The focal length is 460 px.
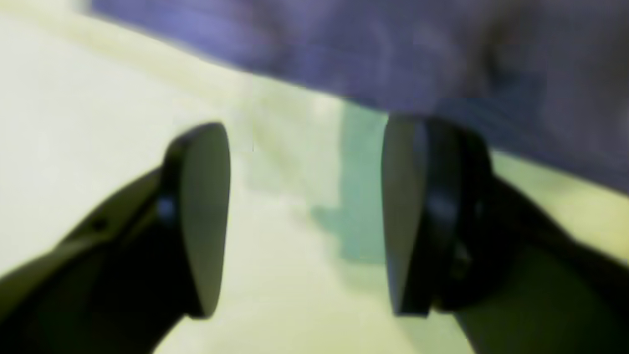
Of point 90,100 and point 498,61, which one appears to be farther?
point 90,100

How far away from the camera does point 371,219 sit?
0.21 metres

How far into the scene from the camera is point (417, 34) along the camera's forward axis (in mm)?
176

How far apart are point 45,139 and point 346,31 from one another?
0.18 meters

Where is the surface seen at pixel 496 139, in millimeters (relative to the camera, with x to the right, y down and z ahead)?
(72, -15, 180)

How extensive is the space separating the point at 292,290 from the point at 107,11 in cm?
16.6

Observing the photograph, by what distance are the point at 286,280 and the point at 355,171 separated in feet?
0.24

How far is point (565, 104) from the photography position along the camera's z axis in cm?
16.7

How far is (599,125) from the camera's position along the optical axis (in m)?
0.17

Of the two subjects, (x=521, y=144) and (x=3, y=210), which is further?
(x=3, y=210)

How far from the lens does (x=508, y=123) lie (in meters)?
0.18

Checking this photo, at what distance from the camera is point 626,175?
17.0 cm

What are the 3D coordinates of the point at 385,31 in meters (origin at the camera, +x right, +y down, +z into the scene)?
(0.028, -0.057, 0.179)

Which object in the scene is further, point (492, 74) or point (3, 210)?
point (3, 210)

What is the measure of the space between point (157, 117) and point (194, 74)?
0.105 ft

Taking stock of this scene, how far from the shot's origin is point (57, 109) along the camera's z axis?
24.3 centimetres

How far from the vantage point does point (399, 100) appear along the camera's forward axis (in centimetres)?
18.8

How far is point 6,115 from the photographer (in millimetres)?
253

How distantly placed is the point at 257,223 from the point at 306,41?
94 millimetres

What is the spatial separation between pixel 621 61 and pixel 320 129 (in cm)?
11.6

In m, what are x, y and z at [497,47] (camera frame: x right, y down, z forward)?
(0.067, -0.047, 0.168)
